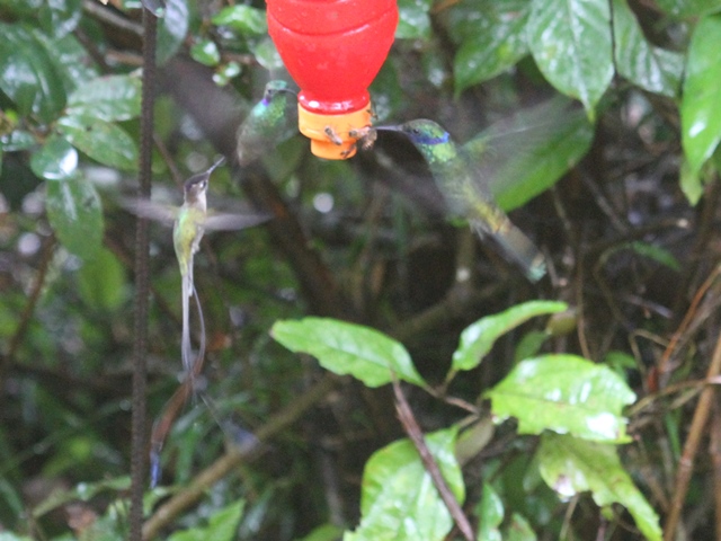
Estimate the distance between the camera and the marvelous spatuletail hummingbird at x=189, y=241. Answer: 704 millimeters.
The point at x=681, y=361 or the yellow feeder base at x=332, y=131: which one is nearer the camera? Answer: The yellow feeder base at x=332, y=131.
I want to know how far the point at x=563, y=139 is from the camera. Answer: 943 millimeters.
How far off is the point at x=512, y=446 from whoever took this picture? Answer: 1000 millimeters.
How far off is the point at x=559, y=445 from whoever took this picture? Answer: 877 millimeters.
